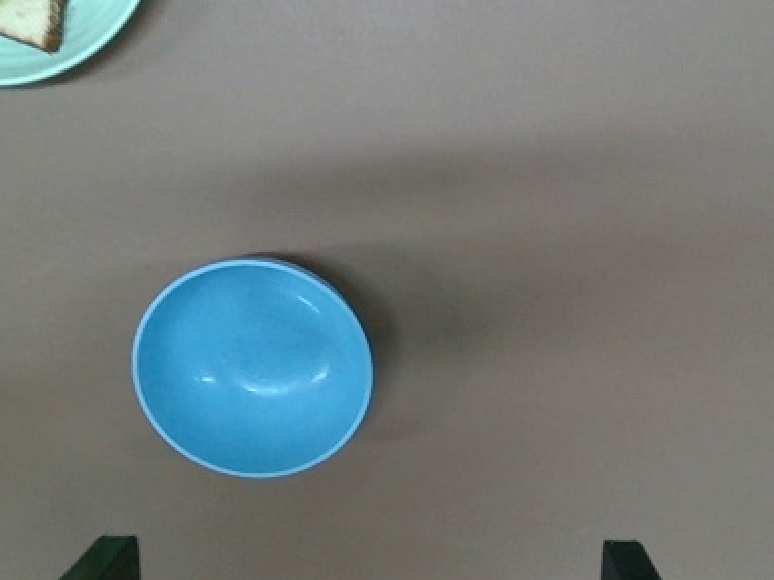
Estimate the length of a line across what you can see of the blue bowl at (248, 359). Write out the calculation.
Real span ≈ 12.9 cm
Edges: (252, 258), (252, 476)
Apparent span = 476 - 258 = 218 px
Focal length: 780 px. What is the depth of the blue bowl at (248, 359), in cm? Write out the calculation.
Depth = focal length * real span / apparent span = 780 * 12.9 / 218 = 46.2 cm
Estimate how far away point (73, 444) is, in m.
0.511
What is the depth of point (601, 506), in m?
0.533
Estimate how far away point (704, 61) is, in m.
0.452
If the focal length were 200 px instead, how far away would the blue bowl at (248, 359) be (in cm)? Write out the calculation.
Depth = focal length * real span / apparent span = 200 * 12.9 / 218 = 11.8 cm
